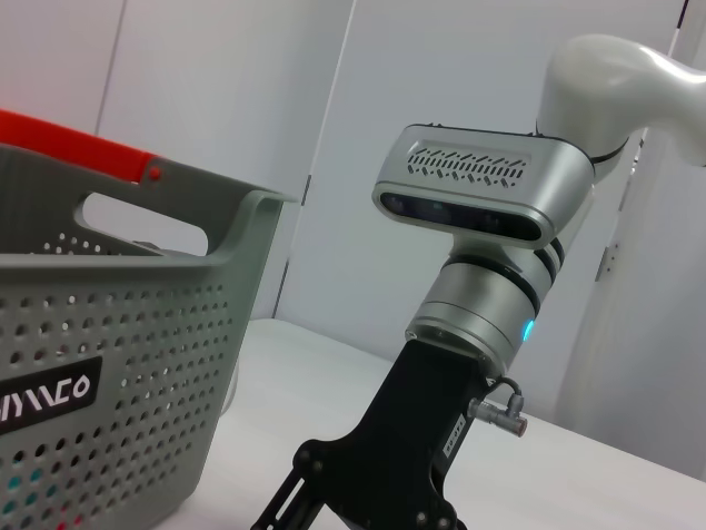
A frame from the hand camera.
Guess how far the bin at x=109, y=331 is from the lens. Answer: Approximately 0.279 m.
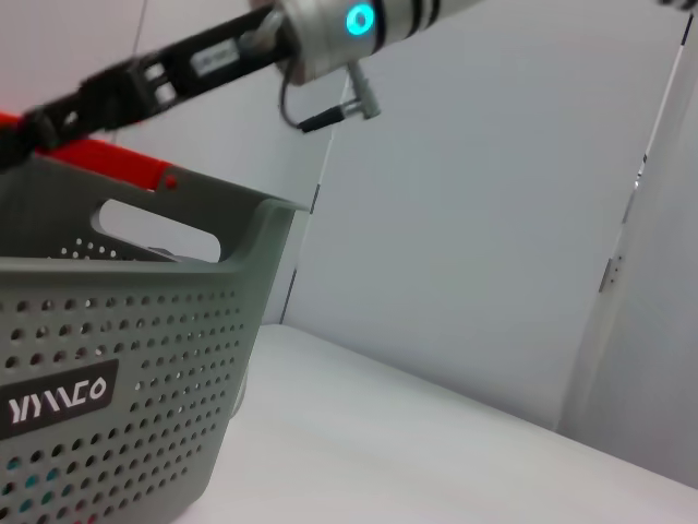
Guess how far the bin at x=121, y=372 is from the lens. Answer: Approximately 0.287 m.
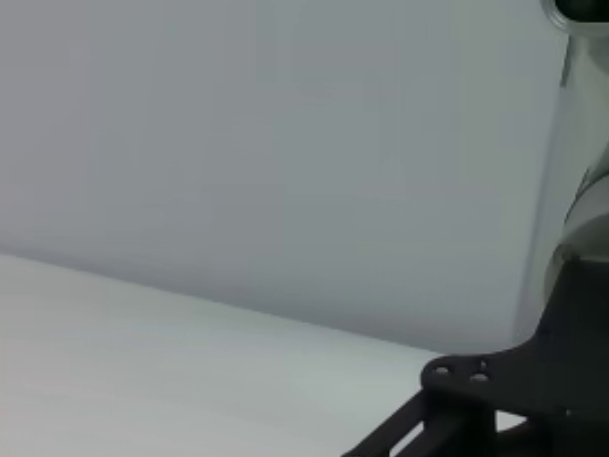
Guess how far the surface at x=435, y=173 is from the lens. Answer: Approximately 0.870 m.
